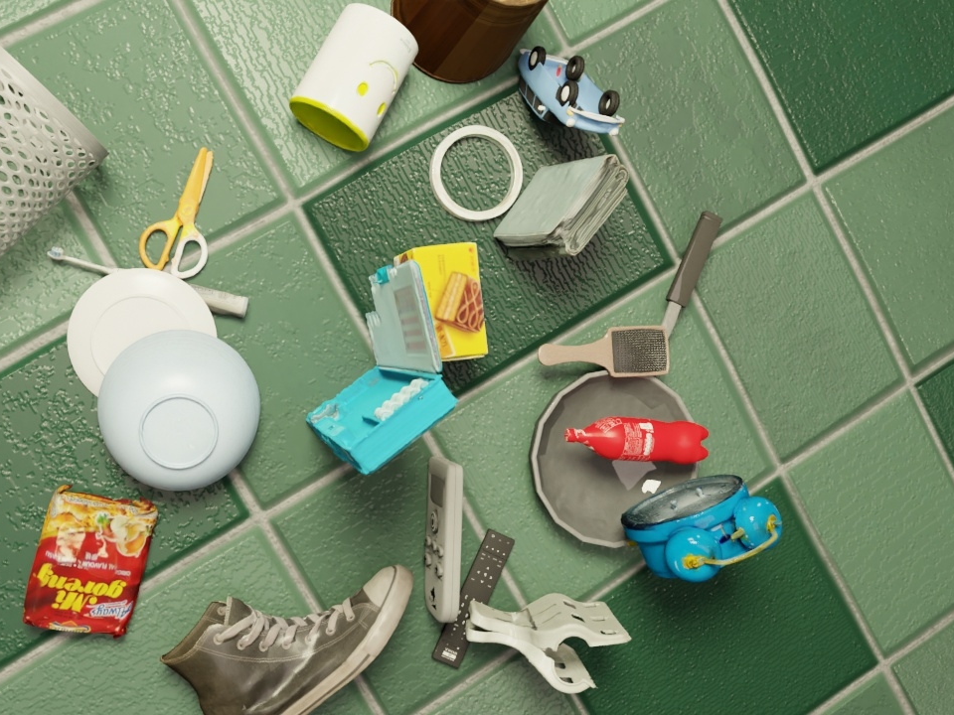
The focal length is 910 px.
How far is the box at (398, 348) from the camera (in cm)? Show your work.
Edges: (420, 268), (336, 455)
Actual size across the line of sight ≈ 17.6 cm
Size in the image = √((420 - 336)² + (455 - 268)²) = 205 px
Distance from the camera = focal length × actual size / size in the image = 910 × 17.6 / 205 = 78.1 cm
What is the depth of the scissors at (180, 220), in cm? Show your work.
Edges: (200, 149), (190, 277)
Actual size across the line of sight ≈ 12.1 cm
Size in the image = √((200 - 190)² + (277 - 149)²) = 128 px
Distance from the camera = focal length × actual size / size in the image = 910 × 12.1 / 128 = 86.0 cm
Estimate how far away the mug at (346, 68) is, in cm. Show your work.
Edges: (390, 15), (320, 137)
Actual size across the line of sight ≈ 13.0 cm
Size in the image = √((390 - 320)² + (137 - 15)²) = 141 px
Distance from the camera = focal length × actual size / size in the image = 910 × 13.0 / 141 = 83.9 cm
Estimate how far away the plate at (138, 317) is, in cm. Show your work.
Edges: (69, 357), (198, 294)
Actual size across the line of sight ≈ 13.2 cm
Size in the image = √((198 - 69)² + (357 - 294)²) = 144 px
Distance from the camera = focal length × actual size / size in the image = 910 × 13.2 / 144 = 83.4 cm
